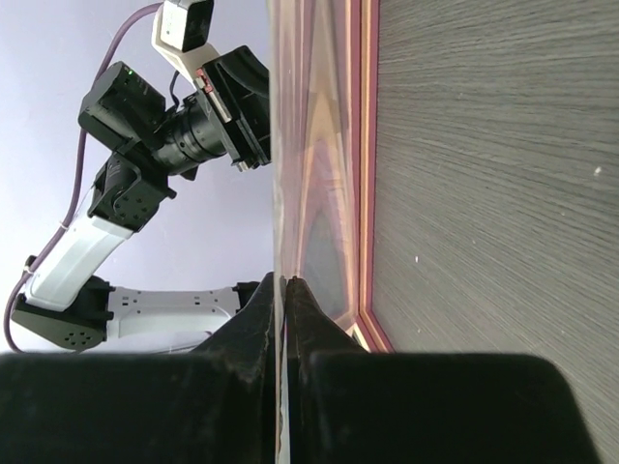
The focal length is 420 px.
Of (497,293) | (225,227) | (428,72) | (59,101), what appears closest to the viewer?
(497,293)

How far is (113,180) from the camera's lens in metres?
0.427

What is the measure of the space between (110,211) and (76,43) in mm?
507

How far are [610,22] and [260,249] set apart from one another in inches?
35.29

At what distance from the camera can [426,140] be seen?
0.900ft

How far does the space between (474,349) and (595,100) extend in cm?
16.0

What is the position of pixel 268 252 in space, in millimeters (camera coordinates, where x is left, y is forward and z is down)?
(101, 1011, 50)

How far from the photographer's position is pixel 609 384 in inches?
6.47

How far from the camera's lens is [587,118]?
0.155 m

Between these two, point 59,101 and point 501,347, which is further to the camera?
point 59,101

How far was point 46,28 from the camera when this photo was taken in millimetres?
737

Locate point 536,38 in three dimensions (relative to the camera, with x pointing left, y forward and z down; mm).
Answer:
(-91, 171, -78)

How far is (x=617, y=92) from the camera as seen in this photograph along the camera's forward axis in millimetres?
142

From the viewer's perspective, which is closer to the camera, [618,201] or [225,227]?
[618,201]

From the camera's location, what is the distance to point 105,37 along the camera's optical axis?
764 millimetres

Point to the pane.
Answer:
[308,145]

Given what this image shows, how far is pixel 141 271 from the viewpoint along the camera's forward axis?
3.129ft

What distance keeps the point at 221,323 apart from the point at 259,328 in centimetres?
58.7
